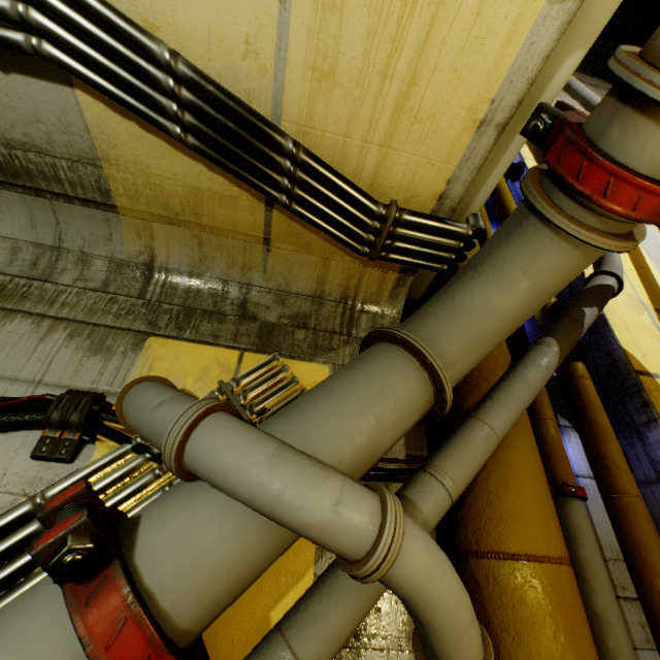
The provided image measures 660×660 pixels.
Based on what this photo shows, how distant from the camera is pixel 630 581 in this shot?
8.30 feet

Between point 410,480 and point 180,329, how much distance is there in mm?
1838

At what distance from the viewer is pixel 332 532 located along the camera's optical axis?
1113 millimetres

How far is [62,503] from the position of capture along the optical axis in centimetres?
111

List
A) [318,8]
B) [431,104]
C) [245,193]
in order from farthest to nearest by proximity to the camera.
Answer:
[245,193] > [431,104] > [318,8]

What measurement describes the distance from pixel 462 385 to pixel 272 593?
5.76 feet

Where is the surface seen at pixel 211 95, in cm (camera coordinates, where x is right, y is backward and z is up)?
(-57, -160, 114)

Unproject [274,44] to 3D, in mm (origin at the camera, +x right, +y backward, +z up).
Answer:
(-254, -1520, 1313)

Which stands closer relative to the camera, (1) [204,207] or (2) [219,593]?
(2) [219,593]

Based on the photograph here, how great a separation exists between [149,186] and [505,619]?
10.6ft

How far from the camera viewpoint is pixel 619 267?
3414 millimetres

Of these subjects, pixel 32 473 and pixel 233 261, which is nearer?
pixel 32 473

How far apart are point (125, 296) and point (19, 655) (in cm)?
203

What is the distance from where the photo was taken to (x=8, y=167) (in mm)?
2113

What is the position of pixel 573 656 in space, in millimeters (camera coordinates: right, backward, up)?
(1175, -1590, -1572)

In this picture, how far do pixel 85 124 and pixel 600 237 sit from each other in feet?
9.02

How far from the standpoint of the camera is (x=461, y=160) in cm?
189

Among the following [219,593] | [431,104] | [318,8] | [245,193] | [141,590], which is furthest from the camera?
[245,193]

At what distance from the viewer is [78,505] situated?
1112 mm

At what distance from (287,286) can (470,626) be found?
223 centimetres

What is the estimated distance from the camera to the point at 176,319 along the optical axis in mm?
2441

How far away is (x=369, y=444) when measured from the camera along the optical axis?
5.01 ft

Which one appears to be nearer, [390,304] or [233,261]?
[233,261]
